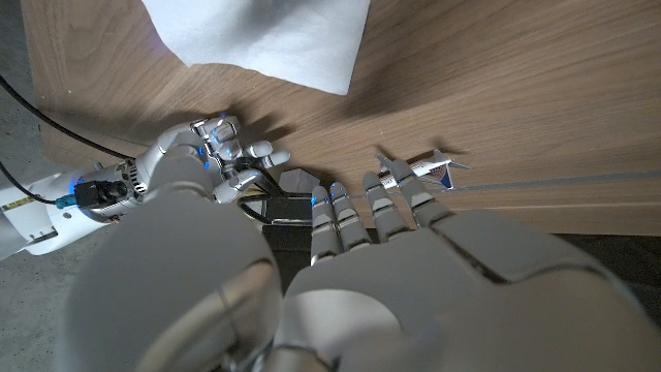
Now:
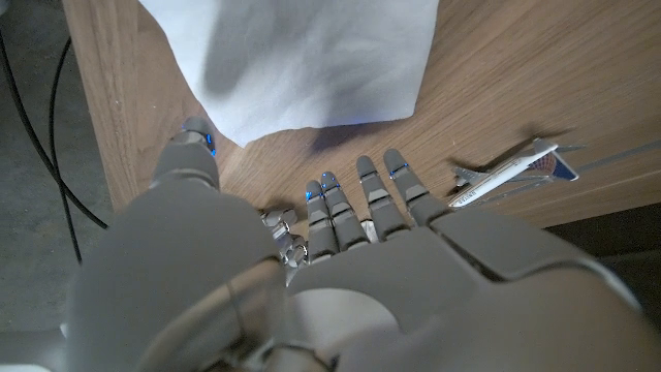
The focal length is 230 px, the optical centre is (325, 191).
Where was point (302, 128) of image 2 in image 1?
[250, 69]
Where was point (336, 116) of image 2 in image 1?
[282, 70]
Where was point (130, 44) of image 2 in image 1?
out of view
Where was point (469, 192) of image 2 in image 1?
[388, 179]
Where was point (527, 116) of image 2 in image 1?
[436, 129]
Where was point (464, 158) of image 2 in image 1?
[389, 149]
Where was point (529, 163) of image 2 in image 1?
[430, 168]
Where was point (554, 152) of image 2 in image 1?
[447, 165]
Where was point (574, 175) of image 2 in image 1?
[451, 185]
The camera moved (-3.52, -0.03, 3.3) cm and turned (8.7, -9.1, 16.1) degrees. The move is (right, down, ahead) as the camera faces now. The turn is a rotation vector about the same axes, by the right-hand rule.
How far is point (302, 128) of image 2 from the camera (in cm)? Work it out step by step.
Match in image 1: (250, 69)
Lens distortion: small, but non-square pixels can throw off triangulation
Depth ≈ 20.3 cm
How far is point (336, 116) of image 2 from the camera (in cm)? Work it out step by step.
Match in image 1: (282, 70)
Lens distortion: small, but non-square pixels can throw off triangulation
Depth ≈ 18.7 cm
